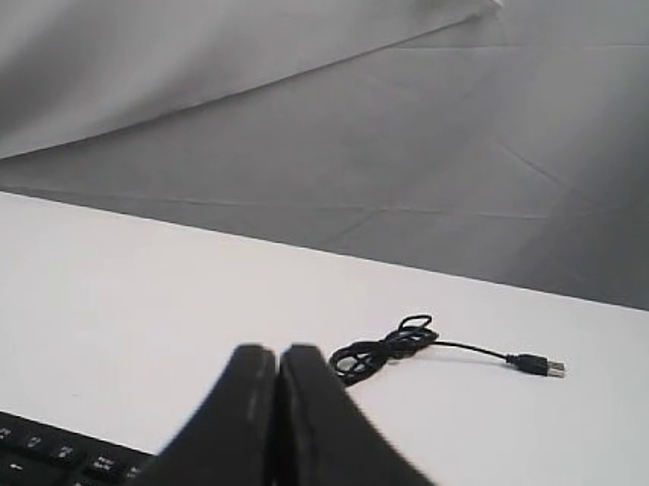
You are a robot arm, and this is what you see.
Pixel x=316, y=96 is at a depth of 116.6 cm.
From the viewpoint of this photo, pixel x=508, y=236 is 119.2 cm away.
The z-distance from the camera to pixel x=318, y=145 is 119.7 cm.
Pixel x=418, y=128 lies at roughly 115.6 cm from the camera.
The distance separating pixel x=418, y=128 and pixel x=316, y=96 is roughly 16.4 cm.
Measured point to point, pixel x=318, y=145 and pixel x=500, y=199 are 29.3 cm apart.
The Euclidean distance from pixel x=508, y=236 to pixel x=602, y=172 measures 16.3 cm.
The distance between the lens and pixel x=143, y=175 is 128.4 cm.
